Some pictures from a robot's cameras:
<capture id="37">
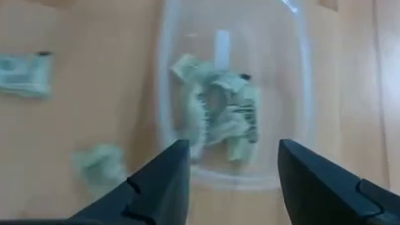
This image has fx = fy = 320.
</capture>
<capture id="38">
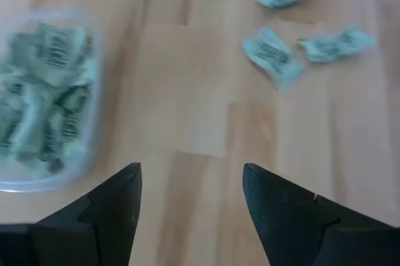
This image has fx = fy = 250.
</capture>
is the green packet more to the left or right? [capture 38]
right
